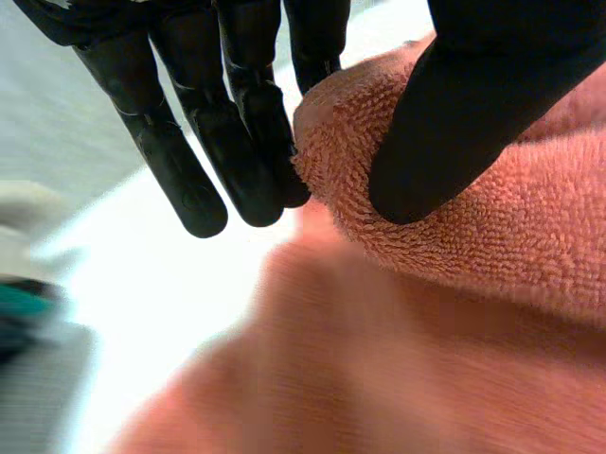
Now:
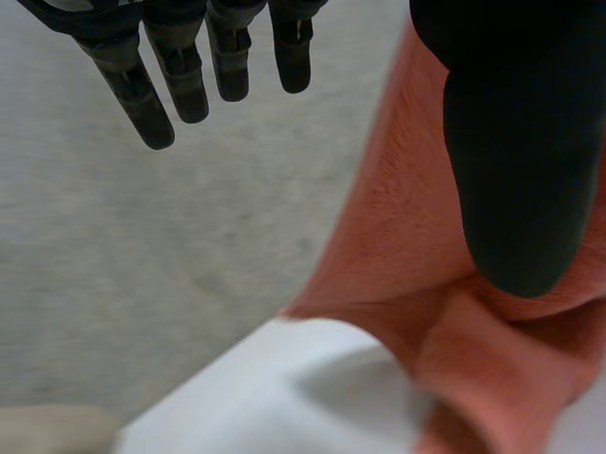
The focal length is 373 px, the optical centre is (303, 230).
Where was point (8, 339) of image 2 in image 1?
out of view
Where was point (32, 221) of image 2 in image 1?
out of view
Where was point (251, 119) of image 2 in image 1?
out of view
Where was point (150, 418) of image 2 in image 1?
[86, 216]
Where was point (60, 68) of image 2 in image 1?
out of view
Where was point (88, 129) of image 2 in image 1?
out of view
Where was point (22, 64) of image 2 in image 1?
out of view
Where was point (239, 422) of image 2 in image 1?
[166, 197]
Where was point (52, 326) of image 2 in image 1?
out of view
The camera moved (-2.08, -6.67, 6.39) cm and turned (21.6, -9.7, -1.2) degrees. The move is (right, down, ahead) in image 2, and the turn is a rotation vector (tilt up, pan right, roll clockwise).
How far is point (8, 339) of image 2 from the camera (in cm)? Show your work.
In image 1: out of view, so can't triangulate
Depth ≈ 43.8 cm
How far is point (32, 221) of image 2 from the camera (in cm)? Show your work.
In image 1: out of view, so can't triangulate
Depth ≈ 46.3 cm
